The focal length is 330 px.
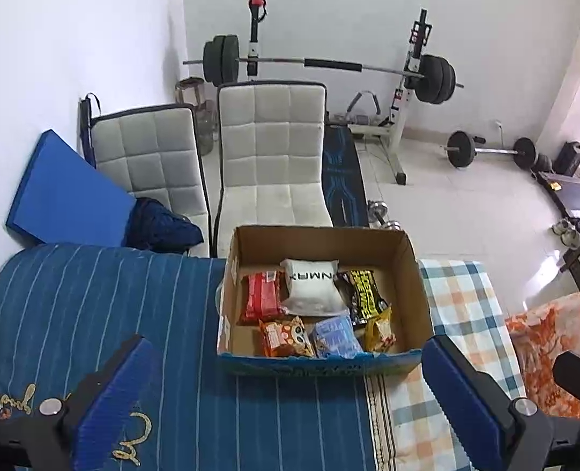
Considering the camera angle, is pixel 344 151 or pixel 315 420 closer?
pixel 315 420

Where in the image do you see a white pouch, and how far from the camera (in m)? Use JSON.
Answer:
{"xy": [313, 286], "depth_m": 0.591}

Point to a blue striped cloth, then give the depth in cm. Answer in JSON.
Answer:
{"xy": [187, 358], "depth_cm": 53.3}

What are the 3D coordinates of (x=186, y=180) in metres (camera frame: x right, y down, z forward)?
(-0.355, -0.191, 1.095)

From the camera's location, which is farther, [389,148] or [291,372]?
[389,148]

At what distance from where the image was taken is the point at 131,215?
1.01m

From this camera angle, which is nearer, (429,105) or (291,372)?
(291,372)

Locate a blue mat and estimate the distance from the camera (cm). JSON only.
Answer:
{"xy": [64, 197], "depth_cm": 74.7}

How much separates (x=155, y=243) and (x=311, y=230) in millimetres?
604

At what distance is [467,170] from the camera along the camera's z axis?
2440 mm

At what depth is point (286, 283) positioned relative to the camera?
2.030 ft

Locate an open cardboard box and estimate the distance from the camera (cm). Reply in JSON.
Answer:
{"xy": [412, 276], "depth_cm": 56.8}

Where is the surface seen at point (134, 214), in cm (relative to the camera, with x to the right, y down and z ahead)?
(-52.2, -7.1, 102.5)

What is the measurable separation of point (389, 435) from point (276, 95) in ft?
3.49

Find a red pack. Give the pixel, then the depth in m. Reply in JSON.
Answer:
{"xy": [261, 297], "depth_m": 0.583}

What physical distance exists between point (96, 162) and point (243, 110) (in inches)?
21.58

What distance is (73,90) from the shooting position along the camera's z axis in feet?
2.67

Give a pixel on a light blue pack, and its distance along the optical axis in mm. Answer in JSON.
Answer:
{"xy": [334, 336], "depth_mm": 543}

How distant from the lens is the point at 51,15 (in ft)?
1.91

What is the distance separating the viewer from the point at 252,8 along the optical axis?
155.0 centimetres

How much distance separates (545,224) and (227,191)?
8.107 ft

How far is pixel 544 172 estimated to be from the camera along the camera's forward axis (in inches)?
99.39

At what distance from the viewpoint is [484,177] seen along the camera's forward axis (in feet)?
7.93
